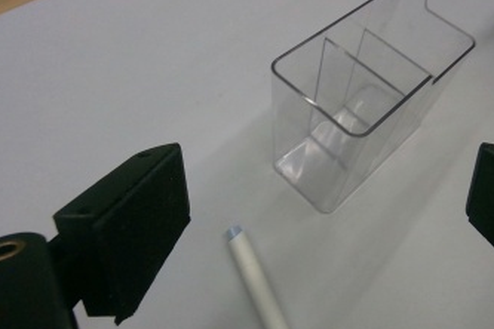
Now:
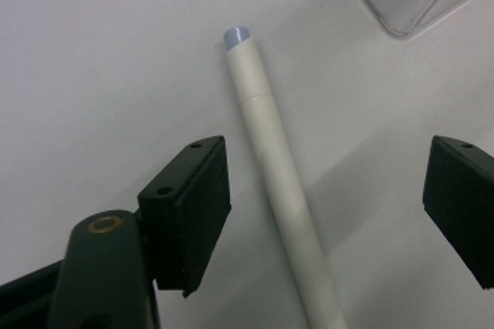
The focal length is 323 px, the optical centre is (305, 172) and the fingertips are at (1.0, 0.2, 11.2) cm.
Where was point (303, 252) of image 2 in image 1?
out of view
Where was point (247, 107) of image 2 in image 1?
[244, 271]
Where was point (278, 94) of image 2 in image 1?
[266, 269]
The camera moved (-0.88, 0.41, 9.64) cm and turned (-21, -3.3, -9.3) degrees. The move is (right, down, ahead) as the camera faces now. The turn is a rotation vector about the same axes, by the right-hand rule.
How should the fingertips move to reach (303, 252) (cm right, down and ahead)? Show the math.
Same point in image 1: out of view, so can't triangulate
Depth: about 11.7 cm
Right of the camera = (x - centre x) * depth / focal length = (303 - 305) * 11.7 / 323 = -0.1 cm
Down from the camera = (y - centre y) * depth / focal length = (252 - 172) * 11.7 / 323 = 2.9 cm
Offset = (right, down, depth) - fingertips = (-0.1, 2.9, 11.7) - (1.0, 0.2, 11.2) = (-1.1, 2.7, 0.5) cm
Would the fingertips close on that exact spot? no
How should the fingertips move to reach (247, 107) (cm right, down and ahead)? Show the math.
Same point in image 1: (244, 271)
Lens distortion: small
With the camera's turn undone = (244, 271) rotated by (21, 3.3, 9.3) degrees = (260, 141)
Disparity in y = 141 - 107 = 34 px
Pixels from centre = 141 - 172 = -31 px
Depth = (focal length * move down - pixels from centre * move ahead) / disparity = (323 * 0.41 - (-31) * 9.64) / 34 = (132.43 - (-298.84)) / 34 = 431.27 / 34 = 12.7 cm
Right of the camera = (x - centre x) * depth / focal length = (247 - 305) * 12.7 / 323 = -2.3 cm
Down from the camera = (y - centre y) * depth / focal length = (107 - 172) * 12.7 / 323 = -2.6 cm
Offset = (right, down, depth) - fingertips = (-2.3, -2.6, 12.7) - (1.0, 0.2, 11.2) = (-3.3, -2.8, 1.5) cm
Would the fingertips close on that exact spot? no
